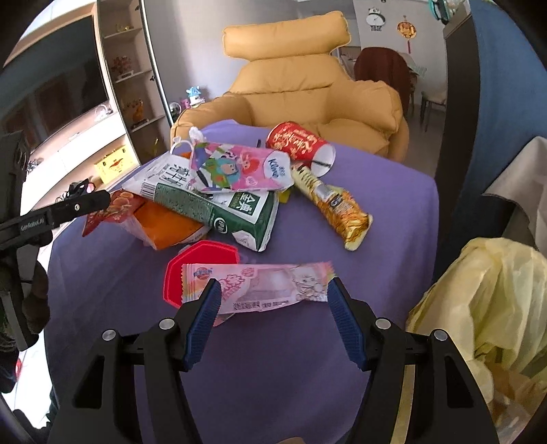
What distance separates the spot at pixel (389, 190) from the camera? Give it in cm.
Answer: 24.5 centimeters
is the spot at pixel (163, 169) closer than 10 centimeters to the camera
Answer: No
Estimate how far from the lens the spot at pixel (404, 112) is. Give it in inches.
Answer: 56.7 inches
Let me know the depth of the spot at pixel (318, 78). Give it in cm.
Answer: 75.0 centimeters
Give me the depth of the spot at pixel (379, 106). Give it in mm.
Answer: 426 millimeters
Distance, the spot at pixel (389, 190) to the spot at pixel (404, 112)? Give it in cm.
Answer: 189.1 centimeters
